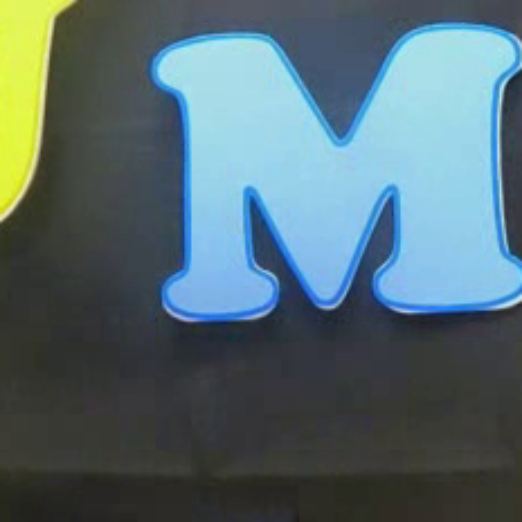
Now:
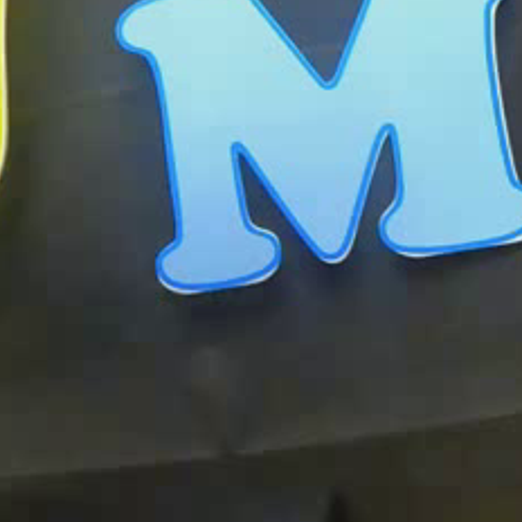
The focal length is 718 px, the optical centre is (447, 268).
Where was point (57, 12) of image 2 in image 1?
[99, 43]
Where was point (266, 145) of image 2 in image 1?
[277, 192]
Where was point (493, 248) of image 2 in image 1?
[478, 312]
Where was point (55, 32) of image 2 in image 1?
[95, 62]
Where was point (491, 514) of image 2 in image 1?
out of view
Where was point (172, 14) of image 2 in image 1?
[204, 59]
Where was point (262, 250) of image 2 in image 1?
[261, 290]
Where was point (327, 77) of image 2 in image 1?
[340, 135]
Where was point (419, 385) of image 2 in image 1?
[390, 432]
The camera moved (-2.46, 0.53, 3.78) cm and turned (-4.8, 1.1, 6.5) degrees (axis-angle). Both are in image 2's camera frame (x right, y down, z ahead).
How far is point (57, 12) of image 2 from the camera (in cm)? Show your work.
Same point in image 1: (99, 43)
Lens distortion: too large to triangulate
Estimated depth ≈ 55.5 cm
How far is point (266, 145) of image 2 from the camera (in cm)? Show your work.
Same point in image 1: (277, 192)
Lens distortion: too large to triangulate
Estimated depth ≈ 60.0 cm
